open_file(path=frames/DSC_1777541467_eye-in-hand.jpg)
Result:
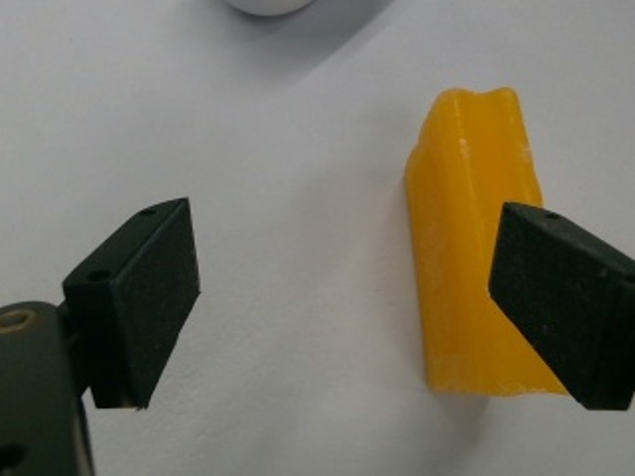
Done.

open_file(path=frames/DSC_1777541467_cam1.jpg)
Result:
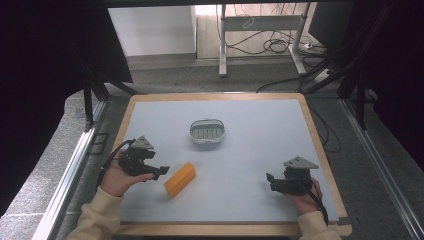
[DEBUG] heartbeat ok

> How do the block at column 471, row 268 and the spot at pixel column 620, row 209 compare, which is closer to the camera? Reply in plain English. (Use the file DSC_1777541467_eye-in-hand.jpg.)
Pretty sure it's the block at column 471, row 268.
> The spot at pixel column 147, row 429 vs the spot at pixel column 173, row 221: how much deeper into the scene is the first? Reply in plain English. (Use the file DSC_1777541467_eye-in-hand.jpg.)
83 millimeters more distance.
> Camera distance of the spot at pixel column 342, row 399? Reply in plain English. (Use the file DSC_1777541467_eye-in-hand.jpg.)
Close to 184 millimeters.
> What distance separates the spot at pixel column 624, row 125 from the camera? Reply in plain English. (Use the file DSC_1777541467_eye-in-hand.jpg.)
About 238 millimeters.
